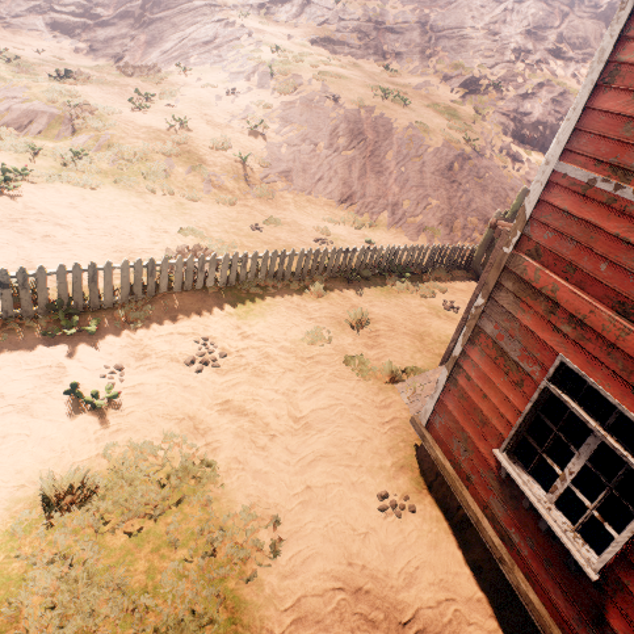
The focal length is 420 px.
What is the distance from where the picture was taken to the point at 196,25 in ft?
89.8

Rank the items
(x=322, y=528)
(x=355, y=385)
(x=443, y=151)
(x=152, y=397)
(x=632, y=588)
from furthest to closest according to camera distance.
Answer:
(x=443, y=151) > (x=355, y=385) > (x=152, y=397) > (x=322, y=528) > (x=632, y=588)

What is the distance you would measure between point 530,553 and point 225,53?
27538mm

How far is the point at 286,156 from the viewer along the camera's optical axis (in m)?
17.0

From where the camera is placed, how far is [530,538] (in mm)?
4585

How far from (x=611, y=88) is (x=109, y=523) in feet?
23.3

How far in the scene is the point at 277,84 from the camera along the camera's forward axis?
66.0ft

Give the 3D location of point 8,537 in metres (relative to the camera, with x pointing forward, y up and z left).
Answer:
(4.86, -2.28, 3.21)

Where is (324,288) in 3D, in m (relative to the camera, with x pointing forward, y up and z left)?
(10.86, 0.78, -0.24)

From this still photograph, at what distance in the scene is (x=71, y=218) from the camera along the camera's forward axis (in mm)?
10671

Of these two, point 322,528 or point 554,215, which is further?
point 322,528

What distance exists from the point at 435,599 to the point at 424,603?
0.47 ft

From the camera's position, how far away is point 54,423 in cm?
615

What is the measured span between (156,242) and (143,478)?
6.60 m

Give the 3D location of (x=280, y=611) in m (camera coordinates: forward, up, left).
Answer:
(4.82, -3.15, 0.37)

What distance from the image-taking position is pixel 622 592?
3701 mm

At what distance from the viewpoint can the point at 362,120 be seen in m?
18.8

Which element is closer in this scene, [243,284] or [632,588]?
[632,588]

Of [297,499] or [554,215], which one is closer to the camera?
[554,215]

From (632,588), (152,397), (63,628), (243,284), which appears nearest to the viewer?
(632,588)

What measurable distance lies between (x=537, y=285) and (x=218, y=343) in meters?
5.88

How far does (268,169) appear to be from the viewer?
16.3 m

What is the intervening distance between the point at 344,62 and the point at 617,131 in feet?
86.0
